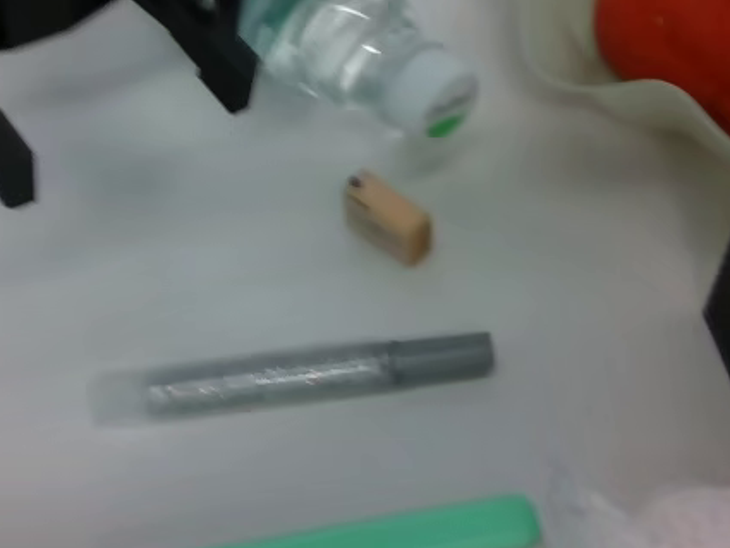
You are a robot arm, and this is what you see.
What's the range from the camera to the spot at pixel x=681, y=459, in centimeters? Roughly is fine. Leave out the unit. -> 32
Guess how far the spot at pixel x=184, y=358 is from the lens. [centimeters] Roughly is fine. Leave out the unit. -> 35
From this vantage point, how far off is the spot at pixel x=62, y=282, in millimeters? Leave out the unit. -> 368
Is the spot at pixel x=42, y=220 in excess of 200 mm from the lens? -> yes
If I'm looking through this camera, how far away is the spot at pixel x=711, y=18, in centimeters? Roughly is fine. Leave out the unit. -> 36
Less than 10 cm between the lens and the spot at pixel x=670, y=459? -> no
